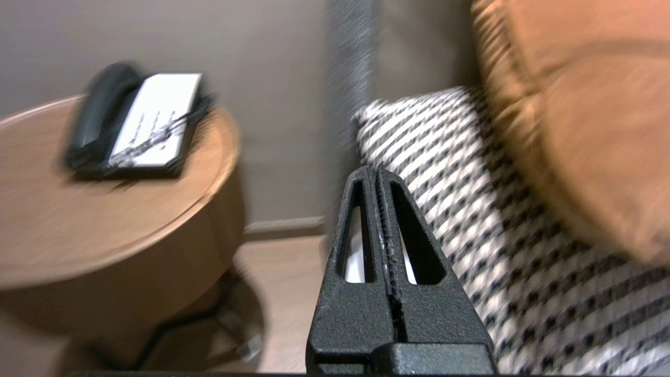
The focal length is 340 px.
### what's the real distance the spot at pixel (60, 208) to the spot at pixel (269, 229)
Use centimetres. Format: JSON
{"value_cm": 70.5}

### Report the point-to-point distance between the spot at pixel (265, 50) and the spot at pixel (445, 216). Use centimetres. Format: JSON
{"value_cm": 54.2}

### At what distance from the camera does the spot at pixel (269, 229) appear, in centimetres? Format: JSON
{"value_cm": 111.3}

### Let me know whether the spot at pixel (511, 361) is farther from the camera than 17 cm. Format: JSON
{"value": true}

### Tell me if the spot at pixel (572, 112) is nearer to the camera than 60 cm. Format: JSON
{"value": true}

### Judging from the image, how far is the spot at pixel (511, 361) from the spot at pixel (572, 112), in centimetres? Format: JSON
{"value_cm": 19.7}

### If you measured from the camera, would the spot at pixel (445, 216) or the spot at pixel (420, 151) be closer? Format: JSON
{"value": "spot at pixel (445, 216)"}

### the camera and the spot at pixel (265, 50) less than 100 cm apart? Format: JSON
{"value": true}

